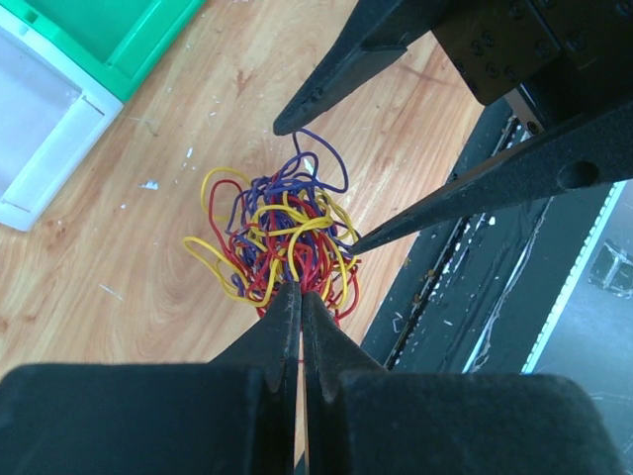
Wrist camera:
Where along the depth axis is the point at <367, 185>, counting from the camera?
Approximately 15.2 inches.
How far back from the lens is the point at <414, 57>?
Approximately 15.5 inches.
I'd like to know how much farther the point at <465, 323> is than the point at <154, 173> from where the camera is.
Approximately 2.2 inches.
